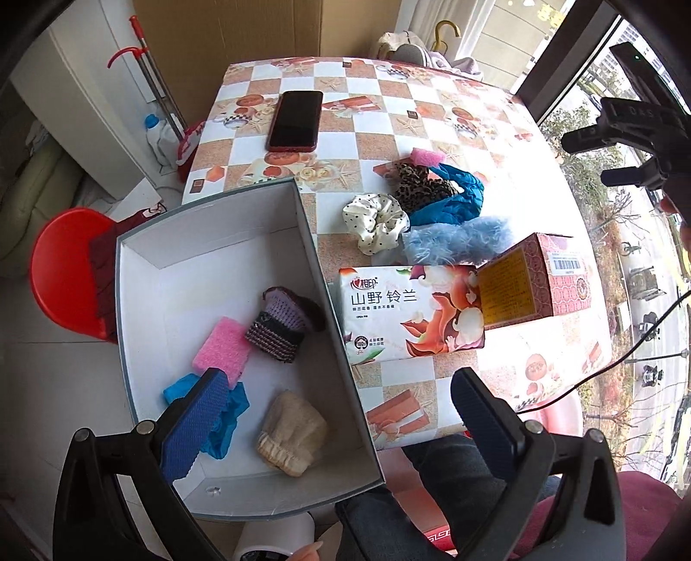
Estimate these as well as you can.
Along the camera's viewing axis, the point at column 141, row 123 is 689 mm out.
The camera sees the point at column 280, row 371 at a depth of 279 mm.
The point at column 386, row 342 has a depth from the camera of 239 mm.
